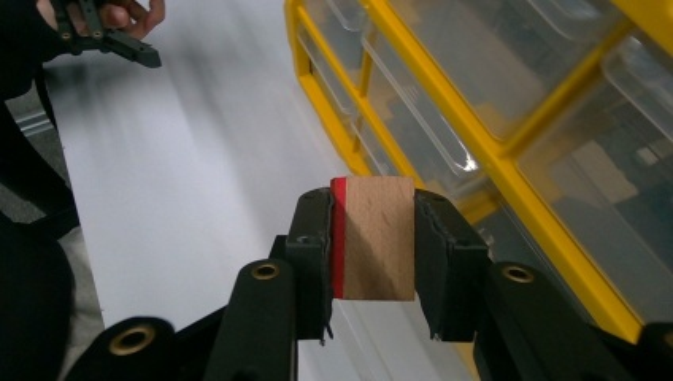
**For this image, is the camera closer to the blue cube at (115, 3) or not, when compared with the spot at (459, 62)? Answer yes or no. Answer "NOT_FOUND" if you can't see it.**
NOT_FOUND

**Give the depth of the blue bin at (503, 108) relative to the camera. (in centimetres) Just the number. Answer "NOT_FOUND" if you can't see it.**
NOT_FOUND

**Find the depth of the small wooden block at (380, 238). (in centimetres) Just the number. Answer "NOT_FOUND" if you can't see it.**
8

